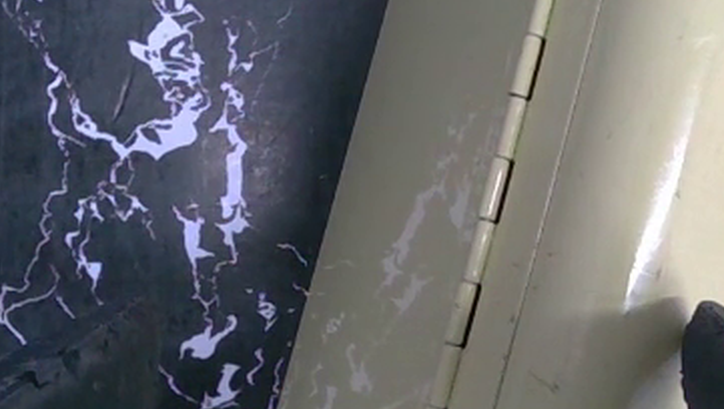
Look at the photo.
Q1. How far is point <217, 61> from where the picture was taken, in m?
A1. 0.326 meters.

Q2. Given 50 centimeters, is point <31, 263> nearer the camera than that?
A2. Yes.

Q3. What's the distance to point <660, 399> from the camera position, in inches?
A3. 5.8 inches.

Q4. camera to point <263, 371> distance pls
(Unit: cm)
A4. 33.2 centimeters.

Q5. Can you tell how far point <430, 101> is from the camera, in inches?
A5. 9.1 inches.

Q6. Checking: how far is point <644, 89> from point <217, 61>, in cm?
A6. 20.8 centimeters.

